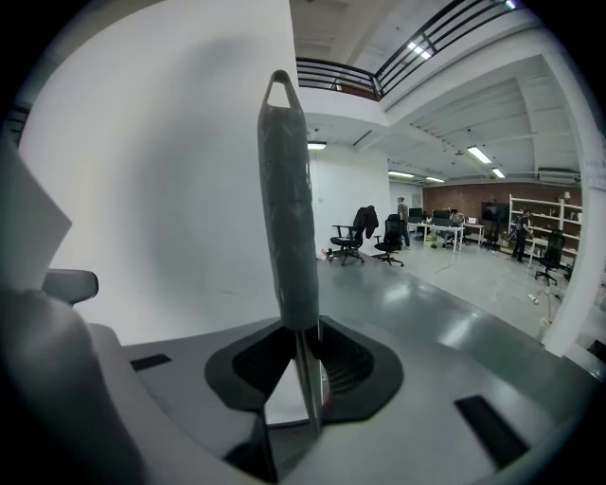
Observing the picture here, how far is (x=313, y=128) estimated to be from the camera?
2178 millimetres

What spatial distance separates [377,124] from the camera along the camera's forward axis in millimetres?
1660

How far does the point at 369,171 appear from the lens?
10.474 ft

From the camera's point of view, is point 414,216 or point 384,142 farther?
point 414,216

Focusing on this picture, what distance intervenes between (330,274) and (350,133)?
278.3cm

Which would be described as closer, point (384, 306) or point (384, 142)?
point (384, 306)

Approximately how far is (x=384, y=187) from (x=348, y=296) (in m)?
3.163

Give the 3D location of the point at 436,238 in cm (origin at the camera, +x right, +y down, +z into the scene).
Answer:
(500.2, -23.3, 432.7)

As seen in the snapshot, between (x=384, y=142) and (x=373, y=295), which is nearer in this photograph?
(x=373, y=295)

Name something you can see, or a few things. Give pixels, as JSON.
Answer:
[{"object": "standing person", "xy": [402, 216]}]

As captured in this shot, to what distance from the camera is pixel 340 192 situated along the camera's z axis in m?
3.116

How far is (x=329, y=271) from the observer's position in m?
2.539

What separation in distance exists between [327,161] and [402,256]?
3255mm

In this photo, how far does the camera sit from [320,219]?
313.2 cm

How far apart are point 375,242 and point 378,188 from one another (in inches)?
55.60

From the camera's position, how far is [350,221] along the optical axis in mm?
3287

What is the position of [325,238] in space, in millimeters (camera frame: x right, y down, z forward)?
(456, -138, 3237)

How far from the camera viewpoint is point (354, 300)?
62.72 inches
